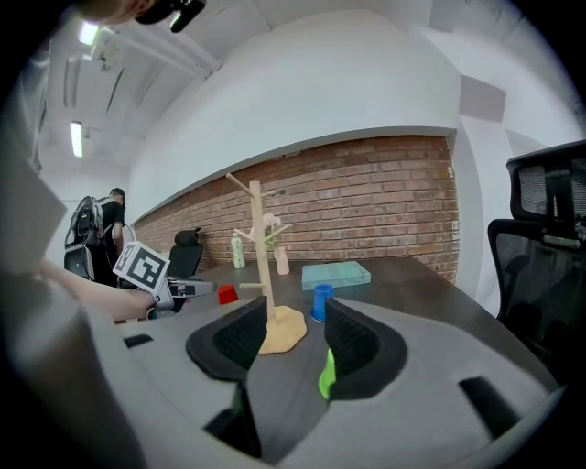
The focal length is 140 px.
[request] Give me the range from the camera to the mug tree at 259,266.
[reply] 10.9 inches
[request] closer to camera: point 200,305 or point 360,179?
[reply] point 200,305
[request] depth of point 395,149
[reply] 23.8 inches
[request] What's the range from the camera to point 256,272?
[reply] 27.8 inches
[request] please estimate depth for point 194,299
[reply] 16.9 inches
